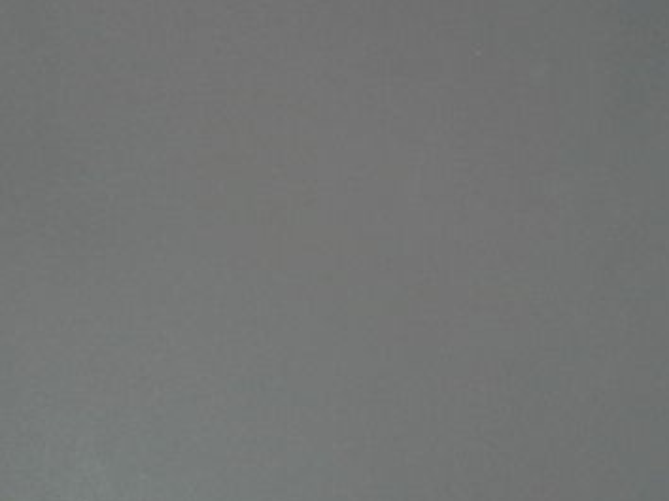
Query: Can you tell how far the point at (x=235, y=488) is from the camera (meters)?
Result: Around 0.336 meters.
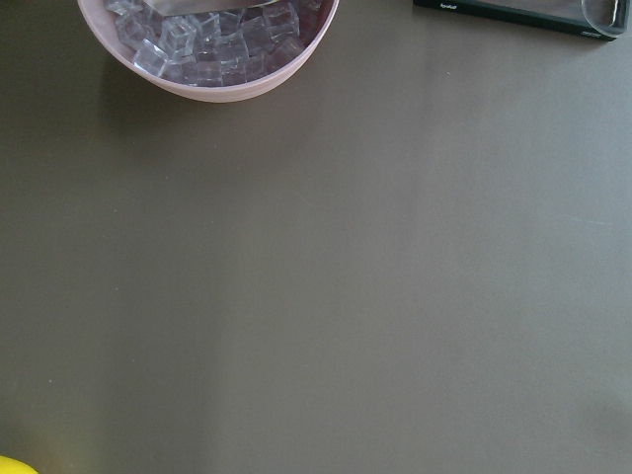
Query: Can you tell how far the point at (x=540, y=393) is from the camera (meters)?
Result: Around 0.422 meters.
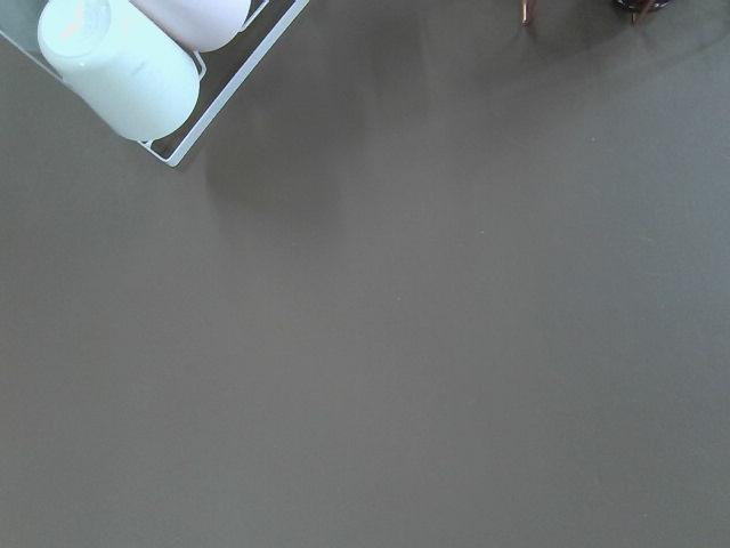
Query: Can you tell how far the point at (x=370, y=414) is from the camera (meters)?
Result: Around 0.421 meters.
